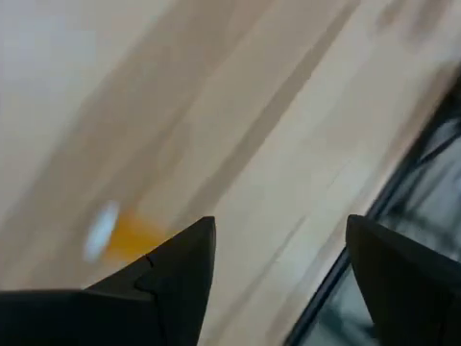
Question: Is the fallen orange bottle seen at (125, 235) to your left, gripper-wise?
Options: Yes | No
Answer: Yes

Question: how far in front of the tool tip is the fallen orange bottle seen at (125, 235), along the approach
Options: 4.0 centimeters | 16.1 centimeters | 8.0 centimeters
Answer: 8.0 centimeters

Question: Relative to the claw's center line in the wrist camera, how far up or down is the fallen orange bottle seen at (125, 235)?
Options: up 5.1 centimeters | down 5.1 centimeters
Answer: down 5.1 centimeters

